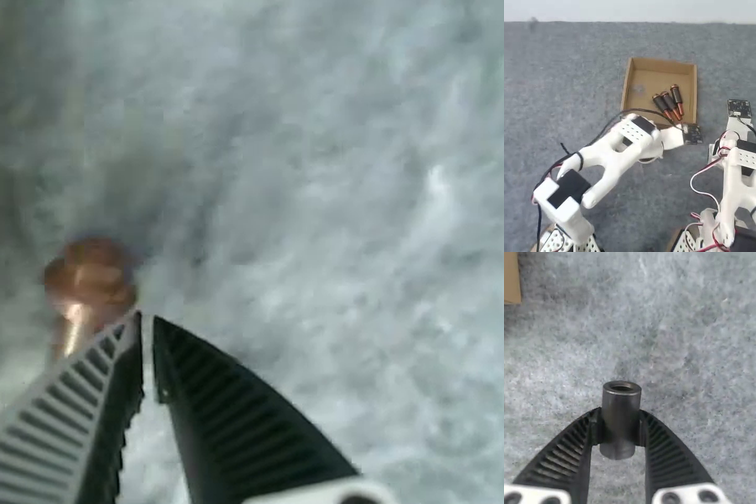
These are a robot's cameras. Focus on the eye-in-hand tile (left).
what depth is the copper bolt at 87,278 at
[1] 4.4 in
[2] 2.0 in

1

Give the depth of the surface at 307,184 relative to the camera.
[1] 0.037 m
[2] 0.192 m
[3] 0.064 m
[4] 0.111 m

4

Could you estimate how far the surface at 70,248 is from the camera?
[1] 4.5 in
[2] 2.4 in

1

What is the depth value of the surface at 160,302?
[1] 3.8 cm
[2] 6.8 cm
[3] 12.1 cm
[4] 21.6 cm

3

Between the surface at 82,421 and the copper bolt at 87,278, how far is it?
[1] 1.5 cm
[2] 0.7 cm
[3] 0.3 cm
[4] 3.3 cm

4

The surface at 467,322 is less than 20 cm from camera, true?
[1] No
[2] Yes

2

